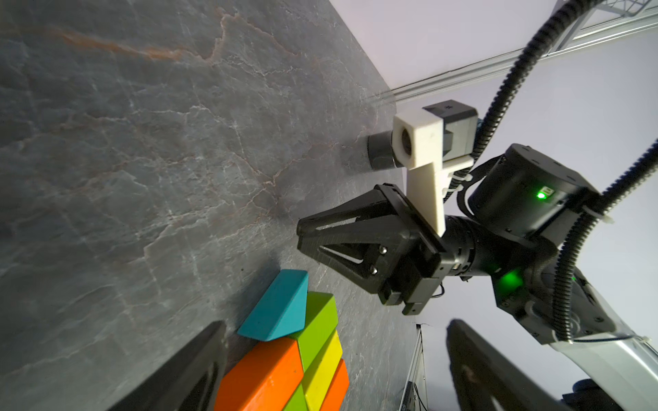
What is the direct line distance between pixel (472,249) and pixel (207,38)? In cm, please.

25.0

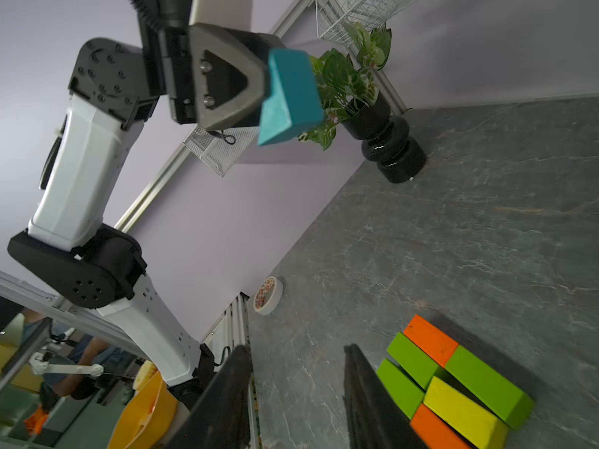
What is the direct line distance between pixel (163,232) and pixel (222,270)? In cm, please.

20.0

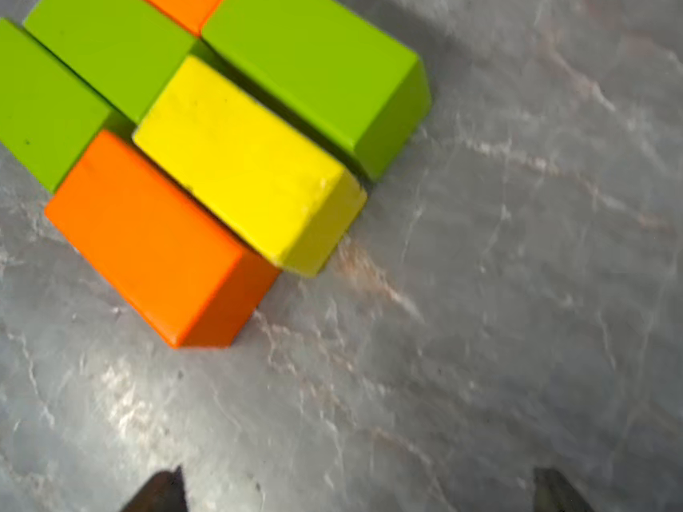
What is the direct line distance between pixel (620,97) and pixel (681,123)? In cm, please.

1.7

